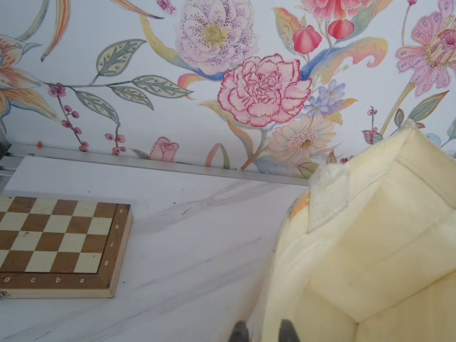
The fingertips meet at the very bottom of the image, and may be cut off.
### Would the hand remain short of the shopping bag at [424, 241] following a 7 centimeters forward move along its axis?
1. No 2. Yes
2.

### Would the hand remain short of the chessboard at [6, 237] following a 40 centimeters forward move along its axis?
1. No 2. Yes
1.

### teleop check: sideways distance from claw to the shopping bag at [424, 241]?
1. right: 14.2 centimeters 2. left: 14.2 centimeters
1.

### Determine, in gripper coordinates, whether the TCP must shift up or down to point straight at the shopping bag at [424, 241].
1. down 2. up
1.

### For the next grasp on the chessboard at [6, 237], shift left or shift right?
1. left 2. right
1.

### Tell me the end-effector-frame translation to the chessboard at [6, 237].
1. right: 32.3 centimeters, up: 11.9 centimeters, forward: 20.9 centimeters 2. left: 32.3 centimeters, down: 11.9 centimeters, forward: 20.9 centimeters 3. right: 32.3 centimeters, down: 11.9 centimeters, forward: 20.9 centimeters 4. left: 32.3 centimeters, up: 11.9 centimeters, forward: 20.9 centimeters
2.

